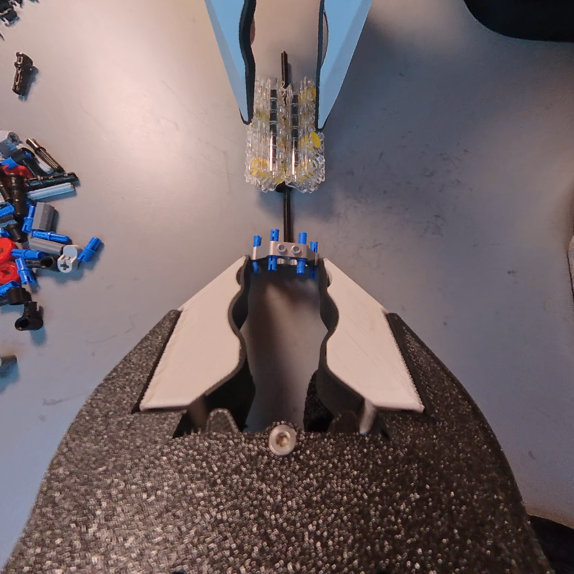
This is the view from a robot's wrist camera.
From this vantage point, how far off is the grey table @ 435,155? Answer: ~7.3 in.
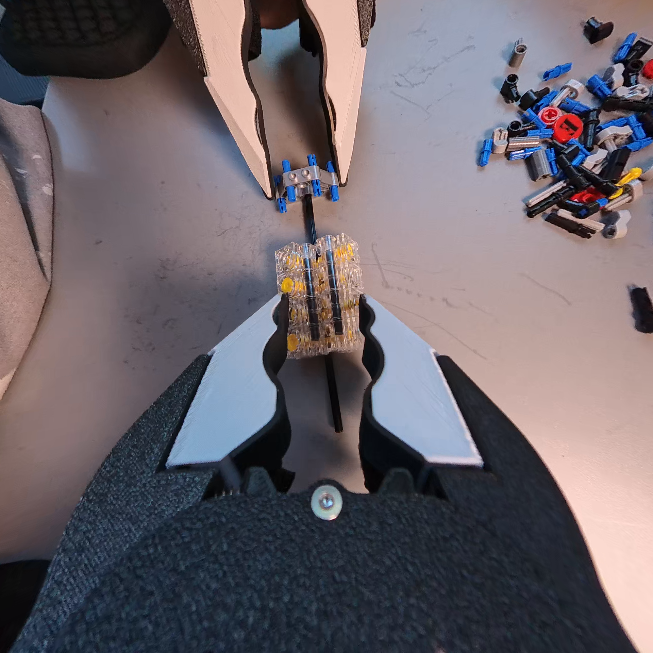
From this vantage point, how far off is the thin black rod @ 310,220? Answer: ~7.1 in.
